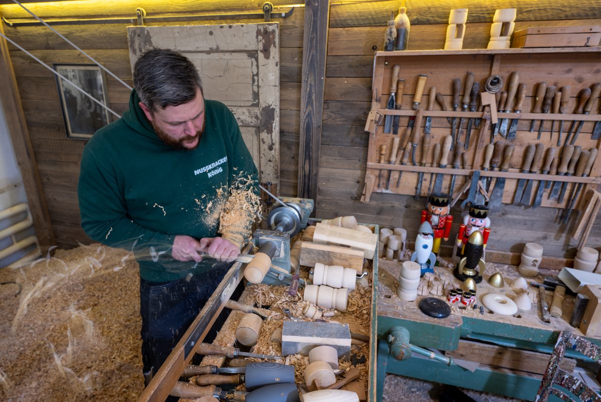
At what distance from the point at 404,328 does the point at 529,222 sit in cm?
160

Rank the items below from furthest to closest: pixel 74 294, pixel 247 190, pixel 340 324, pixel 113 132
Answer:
pixel 74 294
pixel 247 190
pixel 113 132
pixel 340 324

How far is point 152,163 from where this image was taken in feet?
5.41

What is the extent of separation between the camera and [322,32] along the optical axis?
245 centimetres

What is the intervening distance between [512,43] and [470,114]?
0.53 m

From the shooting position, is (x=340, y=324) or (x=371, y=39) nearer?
(x=340, y=324)

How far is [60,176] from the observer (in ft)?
11.8

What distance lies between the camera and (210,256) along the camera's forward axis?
5.48 ft

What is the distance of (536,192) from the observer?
8.03 ft

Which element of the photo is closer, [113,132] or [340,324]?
[340,324]

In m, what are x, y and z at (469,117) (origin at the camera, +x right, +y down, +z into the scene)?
(1.25, -0.62, 2.35)

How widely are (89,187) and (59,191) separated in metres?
2.74

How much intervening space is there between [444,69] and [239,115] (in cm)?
170

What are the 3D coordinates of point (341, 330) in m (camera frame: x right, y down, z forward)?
(0.17, 0.53, 1.30)

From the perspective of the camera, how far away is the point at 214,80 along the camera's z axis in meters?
2.77

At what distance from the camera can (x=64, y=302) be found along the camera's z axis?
291 centimetres

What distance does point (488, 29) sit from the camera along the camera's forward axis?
2221 millimetres

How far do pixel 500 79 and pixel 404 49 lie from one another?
69 cm

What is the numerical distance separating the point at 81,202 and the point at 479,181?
2664 mm

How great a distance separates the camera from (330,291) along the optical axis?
5.32 feet

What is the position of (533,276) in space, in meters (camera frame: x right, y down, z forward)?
(1.84, 0.60, 2.49)

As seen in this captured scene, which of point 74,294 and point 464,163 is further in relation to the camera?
point 74,294

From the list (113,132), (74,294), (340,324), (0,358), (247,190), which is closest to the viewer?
(340,324)
